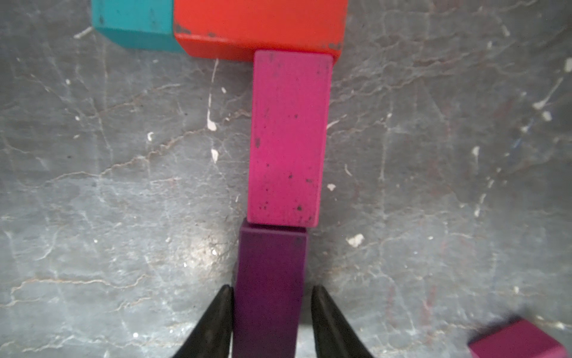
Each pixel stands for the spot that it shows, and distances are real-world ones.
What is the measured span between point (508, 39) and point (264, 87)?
0.102 meters

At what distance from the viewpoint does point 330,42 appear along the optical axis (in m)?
0.068

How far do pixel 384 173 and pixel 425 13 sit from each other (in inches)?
2.43

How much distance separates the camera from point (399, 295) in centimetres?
10.0

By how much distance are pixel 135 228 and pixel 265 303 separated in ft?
0.228

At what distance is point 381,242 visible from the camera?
0.096m

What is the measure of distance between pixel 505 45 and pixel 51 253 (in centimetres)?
22.4

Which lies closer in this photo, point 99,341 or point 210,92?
point 210,92

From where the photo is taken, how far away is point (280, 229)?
0.079 meters

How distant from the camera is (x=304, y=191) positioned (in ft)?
0.255

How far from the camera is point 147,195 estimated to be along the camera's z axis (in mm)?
94

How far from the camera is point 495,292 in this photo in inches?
3.91

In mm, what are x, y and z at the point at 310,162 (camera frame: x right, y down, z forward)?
(13, -6, 76)

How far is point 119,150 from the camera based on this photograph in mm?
91

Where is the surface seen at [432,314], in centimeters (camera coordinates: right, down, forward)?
(8.0, 6.4, 10.2)

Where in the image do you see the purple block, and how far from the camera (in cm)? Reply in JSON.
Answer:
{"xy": [270, 257], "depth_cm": 8.0}

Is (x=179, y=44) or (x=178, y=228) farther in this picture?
(x=178, y=228)
